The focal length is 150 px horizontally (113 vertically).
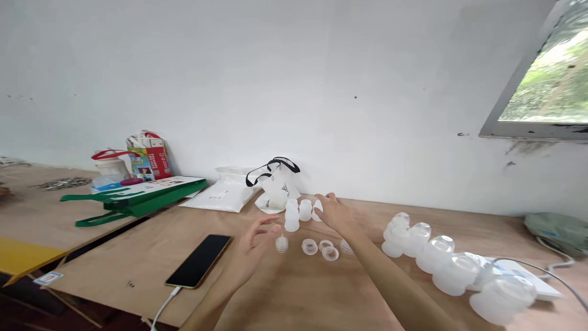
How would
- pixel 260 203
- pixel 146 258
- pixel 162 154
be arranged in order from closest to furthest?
1. pixel 146 258
2. pixel 260 203
3. pixel 162 154

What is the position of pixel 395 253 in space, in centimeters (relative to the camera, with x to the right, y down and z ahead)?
(28.7, 33.0, 42.7)

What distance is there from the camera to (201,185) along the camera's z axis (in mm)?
861

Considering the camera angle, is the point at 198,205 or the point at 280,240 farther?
the point at 198,205

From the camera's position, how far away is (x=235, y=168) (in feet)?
2.77

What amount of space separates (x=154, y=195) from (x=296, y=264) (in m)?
0.66

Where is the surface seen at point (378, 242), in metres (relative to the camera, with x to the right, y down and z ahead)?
(0.276, 0.334, 0.494)

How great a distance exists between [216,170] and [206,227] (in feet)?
1.35

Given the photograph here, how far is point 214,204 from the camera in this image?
65.2 cm

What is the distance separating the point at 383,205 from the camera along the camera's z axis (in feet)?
2.37

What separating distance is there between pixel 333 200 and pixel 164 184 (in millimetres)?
775

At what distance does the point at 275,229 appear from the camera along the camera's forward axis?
0.29 m

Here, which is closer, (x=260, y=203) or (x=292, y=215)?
(x=292, y=215)

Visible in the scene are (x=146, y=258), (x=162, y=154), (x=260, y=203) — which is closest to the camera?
(x=146, y=258)

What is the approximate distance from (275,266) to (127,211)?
2.087ft

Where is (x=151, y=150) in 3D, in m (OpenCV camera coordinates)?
(-0.726, -0.097, 0.793)

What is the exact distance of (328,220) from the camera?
377mm

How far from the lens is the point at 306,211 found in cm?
58.2

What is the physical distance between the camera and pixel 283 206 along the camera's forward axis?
0.58m

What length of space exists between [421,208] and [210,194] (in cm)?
96.7

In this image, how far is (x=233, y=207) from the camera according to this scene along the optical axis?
623 mm

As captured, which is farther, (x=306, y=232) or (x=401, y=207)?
(x=401, y=207)

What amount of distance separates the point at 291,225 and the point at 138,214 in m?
0.60
